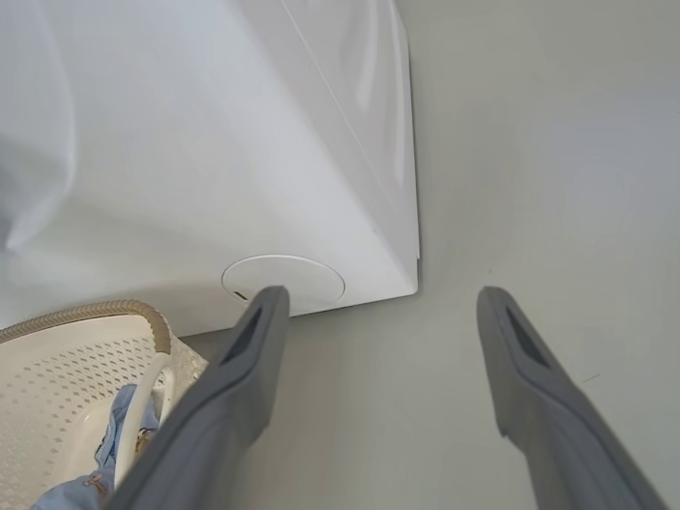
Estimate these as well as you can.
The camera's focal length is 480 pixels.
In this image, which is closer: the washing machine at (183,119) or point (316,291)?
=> The washing machine at (183,119).
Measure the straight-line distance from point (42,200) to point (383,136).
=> Around 26.7 centimetres.
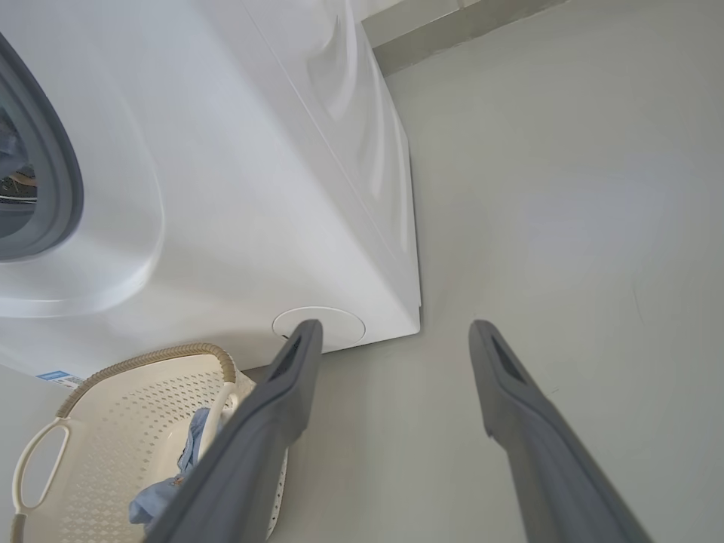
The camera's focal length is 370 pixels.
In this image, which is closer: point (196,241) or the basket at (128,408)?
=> Point (196,241).
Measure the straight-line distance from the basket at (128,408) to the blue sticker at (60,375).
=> Around 12.6 centimetres.
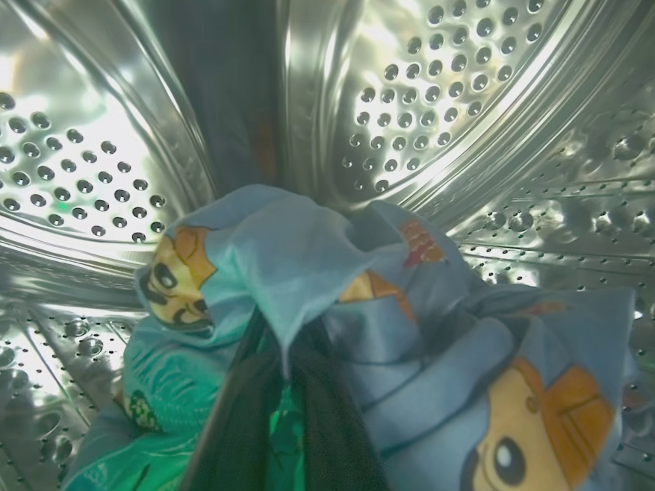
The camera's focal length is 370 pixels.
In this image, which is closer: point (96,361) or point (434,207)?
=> Point (96,361).
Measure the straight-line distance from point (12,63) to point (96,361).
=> Around 16.9 centimetres.
